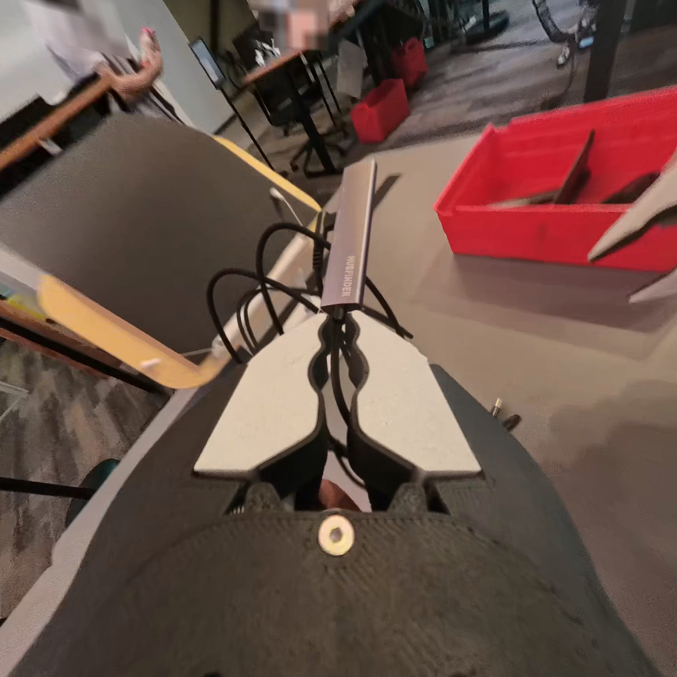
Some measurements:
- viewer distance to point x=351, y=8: 2.05 metres
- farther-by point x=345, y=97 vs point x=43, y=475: 1.66 metres
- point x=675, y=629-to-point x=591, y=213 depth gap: 0.10 metres
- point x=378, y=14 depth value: 2.42 metres
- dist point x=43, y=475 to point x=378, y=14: 4.48 metres
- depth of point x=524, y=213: 0.35 metres
